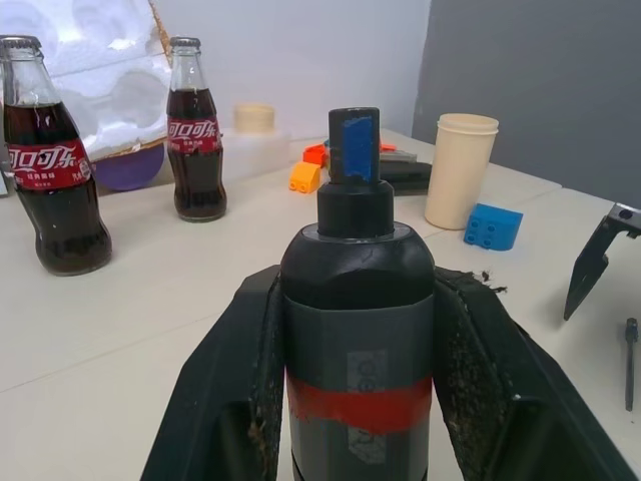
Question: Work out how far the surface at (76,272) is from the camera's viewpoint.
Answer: 13.0 inches

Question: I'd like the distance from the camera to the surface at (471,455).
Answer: 2.7 inches

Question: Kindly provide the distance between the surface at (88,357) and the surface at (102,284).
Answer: 3.6 inches

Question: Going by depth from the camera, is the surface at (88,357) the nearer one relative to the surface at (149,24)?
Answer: Yes

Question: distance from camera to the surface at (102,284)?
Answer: 12.7 inches

